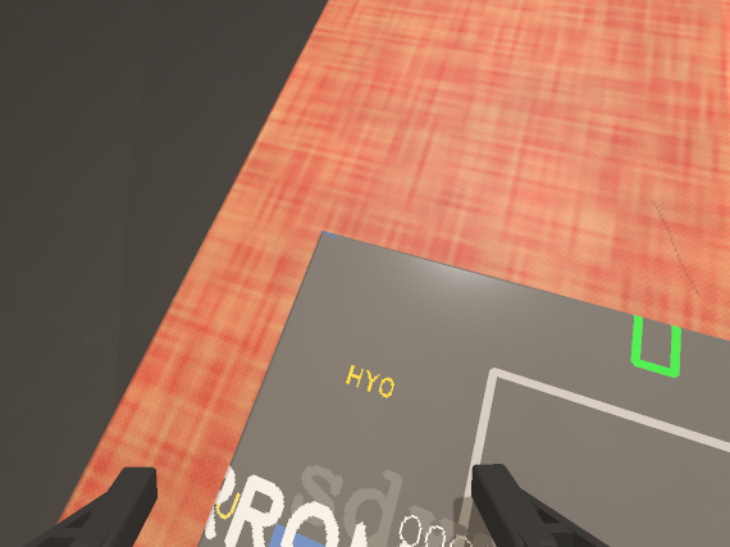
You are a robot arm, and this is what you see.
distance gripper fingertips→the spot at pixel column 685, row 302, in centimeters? ~11.9 centimeters
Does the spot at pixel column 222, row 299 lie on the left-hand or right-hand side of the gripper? Left
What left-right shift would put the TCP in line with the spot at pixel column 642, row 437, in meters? Right by 0.069 meters
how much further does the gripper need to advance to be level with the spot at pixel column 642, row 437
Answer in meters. ~0.007 meters
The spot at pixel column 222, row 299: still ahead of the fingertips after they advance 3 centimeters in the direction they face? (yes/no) Yes
